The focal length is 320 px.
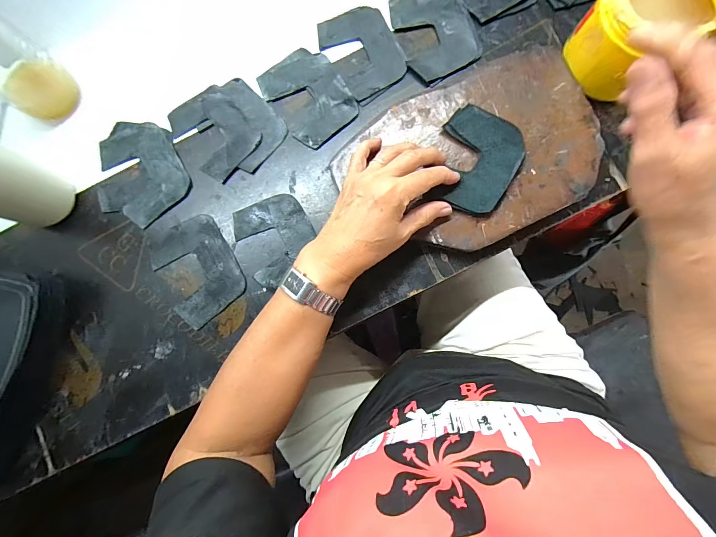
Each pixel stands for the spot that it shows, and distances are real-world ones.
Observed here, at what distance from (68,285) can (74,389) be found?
0.110 m

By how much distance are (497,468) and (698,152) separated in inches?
9.04

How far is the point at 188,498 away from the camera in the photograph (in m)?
0.237

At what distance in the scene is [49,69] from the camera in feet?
1.098

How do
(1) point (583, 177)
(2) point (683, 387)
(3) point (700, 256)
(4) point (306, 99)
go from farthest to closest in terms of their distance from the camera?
(4) point (306, 99) > (1) point (583, 177) > (2) point (683, 387) > (3) point (700, 256)

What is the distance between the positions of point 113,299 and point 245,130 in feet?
0.754

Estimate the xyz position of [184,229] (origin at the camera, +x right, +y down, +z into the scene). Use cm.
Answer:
(-18.8, -4.2, 34.6)

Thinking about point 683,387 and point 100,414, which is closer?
point 683,387

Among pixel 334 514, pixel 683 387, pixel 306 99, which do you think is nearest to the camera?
pixel 334 514

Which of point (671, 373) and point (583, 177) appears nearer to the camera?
point (671, 373)

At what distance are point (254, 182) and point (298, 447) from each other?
341 mm

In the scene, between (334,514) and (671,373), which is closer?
(334,514)

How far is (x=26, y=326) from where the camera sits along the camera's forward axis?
0.311 metres

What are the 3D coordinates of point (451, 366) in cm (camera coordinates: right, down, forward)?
(10.4, 10.9, 35.6)

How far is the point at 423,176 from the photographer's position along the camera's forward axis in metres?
0.286

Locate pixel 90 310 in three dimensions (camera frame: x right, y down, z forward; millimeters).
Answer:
(-283, 44, 340)

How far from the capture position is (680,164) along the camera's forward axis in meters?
0.201

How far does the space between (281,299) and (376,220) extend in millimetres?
109

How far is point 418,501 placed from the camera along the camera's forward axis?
0.187 metres

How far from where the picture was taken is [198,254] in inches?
13.45

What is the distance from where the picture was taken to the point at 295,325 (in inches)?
11.13

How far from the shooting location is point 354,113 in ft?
1.165
